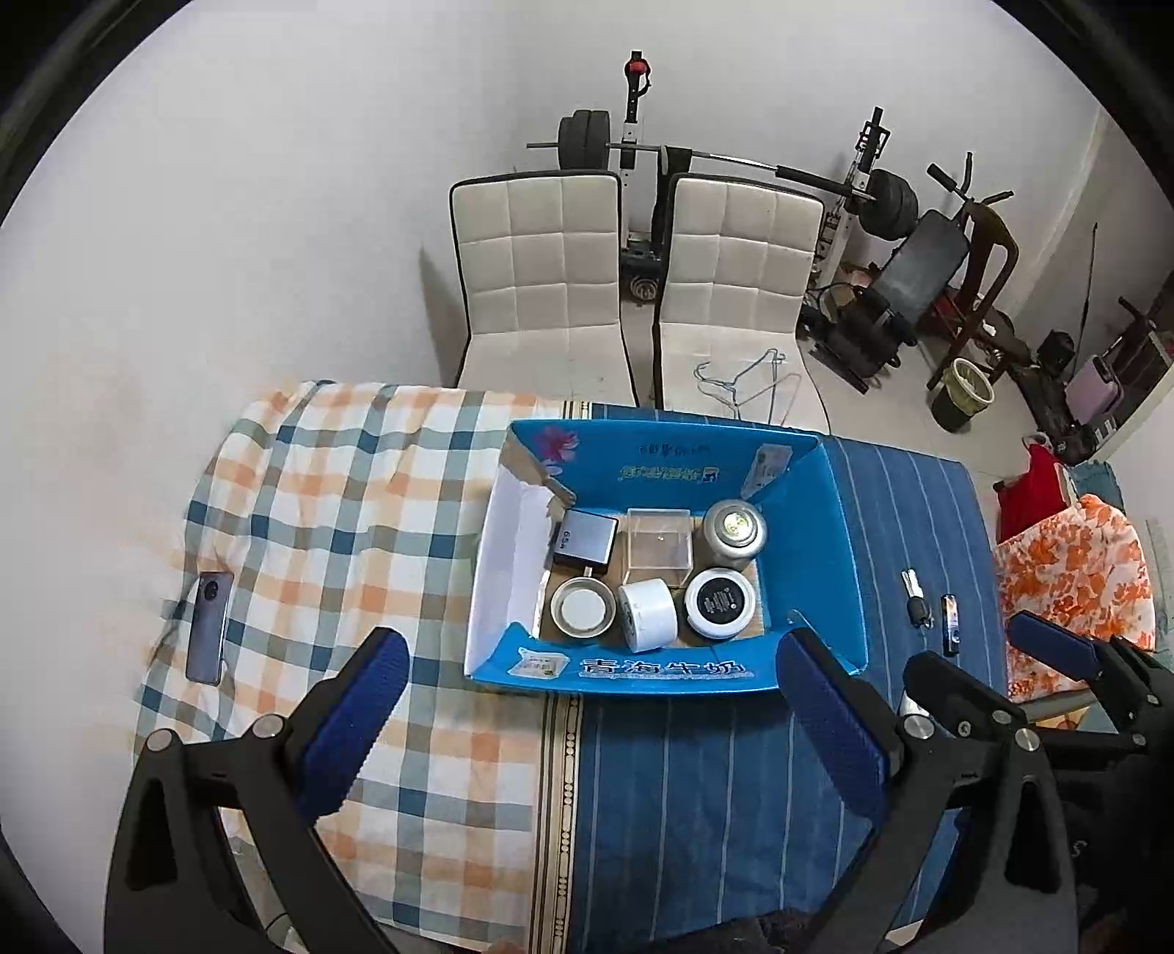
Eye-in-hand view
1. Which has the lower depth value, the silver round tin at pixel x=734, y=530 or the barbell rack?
The silver round tin
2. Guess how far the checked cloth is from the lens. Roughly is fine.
Roughly 0.50 m
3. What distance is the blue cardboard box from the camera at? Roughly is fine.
Roughly 0.38 m
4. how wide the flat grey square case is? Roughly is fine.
Roughly 0.06 m
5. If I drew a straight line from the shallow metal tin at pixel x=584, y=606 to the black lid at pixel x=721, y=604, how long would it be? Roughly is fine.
Roughly 0.14 m
